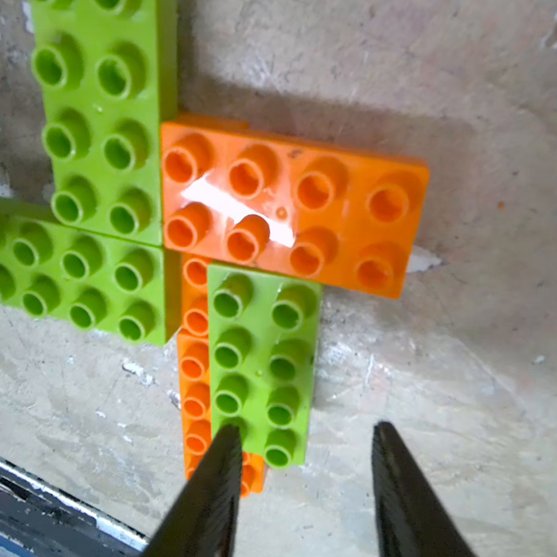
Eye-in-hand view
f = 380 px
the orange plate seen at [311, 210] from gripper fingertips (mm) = 56
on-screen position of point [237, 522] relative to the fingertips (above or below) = below
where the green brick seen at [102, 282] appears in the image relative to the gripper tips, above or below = above
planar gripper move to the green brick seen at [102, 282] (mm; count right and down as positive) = (-59, -26)
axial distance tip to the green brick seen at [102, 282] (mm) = 29
